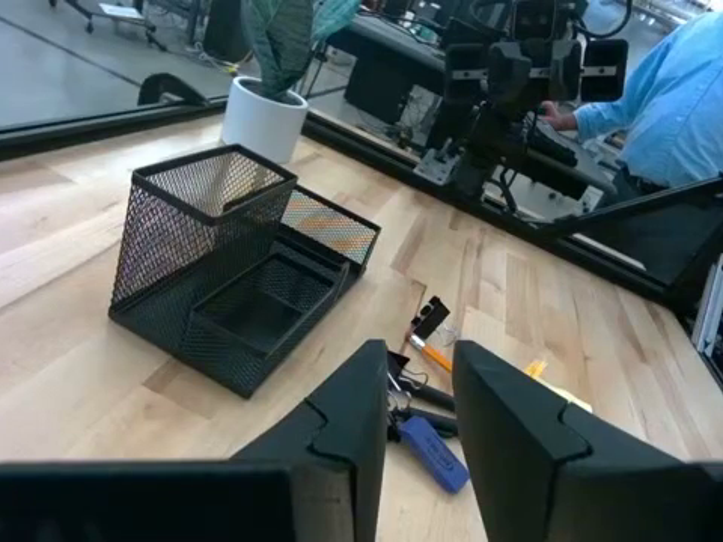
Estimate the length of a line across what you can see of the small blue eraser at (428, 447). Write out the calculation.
Actual span ≈ 5.0 cm
Endpoints: (406, 421), (462, 486)
Span in pixels = √((462 - 406)² + (486 - 421)²) = 86 px
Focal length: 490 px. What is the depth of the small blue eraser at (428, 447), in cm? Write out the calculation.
Distance = focal length · actual span / span in pixels = 490 · 5.0 / 86 = 28.5 cm
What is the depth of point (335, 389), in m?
0.080
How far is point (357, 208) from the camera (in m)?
0.612
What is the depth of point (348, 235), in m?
0.469
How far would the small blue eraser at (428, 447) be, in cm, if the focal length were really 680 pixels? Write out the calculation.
Distance = focal length · actual span / span in pixels = 680 · 5.0 / 86 = 39.5 cm
